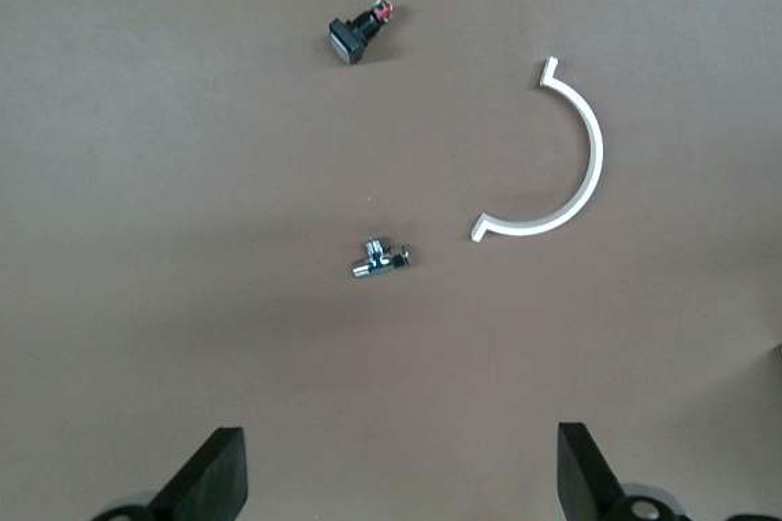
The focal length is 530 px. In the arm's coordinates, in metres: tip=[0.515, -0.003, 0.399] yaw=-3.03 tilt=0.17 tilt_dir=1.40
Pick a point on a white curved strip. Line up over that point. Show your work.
White curved strip: pixel (486, 223)
Going straight down, the gripper lands at: (446, 199)
Gap right in the image ≈ 0.041 m
Gap up in the image ≈ -0.023 m
Image right, in the arm's axes = (cos(yaw), sin(yaw)) = (cos(-3.03), sin(-3.03)) = (-0.994, -0.111)
Image up, in the arm's axes = (-sin(yaw), cos(yaw)) = (0.111, -0.994)
Move = gap right × image right + gap up × image up = 0.041 × (-0.994, -0.111) + (-0.023) × (0.111, -0.994) = (-0.043, 0.018) m
New position = tip + move = (0.515, -0.003) + (-0.043, 0.018) = (0.472, 0.015) m
Distance to move = √((-0.043)² + 0.018²) = 0.047 m
Lined up before moving (within 0.02 m)? 0.047 ≥ 0.02, so no
